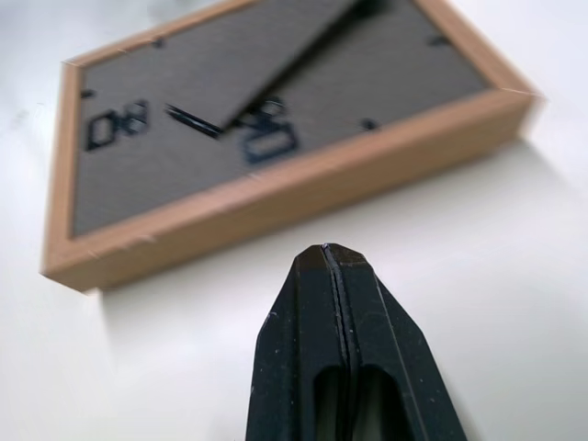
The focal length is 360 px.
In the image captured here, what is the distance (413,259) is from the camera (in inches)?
4.54

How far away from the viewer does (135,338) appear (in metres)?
0.127

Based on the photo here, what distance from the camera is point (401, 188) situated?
131 mm

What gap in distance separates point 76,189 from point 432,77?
0.138 m

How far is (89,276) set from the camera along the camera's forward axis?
0.125m

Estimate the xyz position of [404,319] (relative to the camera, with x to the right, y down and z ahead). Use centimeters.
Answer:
(1.9, 1.7, 6.0)

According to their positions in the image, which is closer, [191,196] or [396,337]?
[396,337]

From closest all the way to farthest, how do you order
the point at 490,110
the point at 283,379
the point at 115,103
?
the point at 283,379 → the point at 490,110 → the point at 115,103

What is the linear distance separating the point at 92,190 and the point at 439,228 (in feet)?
0.415

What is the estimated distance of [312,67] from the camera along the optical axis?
144mm

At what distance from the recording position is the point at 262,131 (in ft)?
0.448

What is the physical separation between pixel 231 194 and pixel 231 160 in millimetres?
23

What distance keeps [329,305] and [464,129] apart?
85 mm

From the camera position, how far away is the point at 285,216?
131 millimetres

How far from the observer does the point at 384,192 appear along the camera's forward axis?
0.430 ft

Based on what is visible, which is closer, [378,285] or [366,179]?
[378,285]

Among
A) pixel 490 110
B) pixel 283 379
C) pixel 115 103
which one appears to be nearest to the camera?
pixel 283 379

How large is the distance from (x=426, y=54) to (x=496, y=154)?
0.046 meters

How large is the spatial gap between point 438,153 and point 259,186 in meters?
0.061

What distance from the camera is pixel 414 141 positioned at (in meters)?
0.115

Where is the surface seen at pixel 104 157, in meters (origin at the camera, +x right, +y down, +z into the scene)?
(-0.077, -0.026, 0.149)

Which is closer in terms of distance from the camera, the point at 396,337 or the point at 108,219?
the point at 396,337

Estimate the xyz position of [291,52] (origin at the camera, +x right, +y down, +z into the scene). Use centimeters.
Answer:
(0.1, -7.0, 15.1)
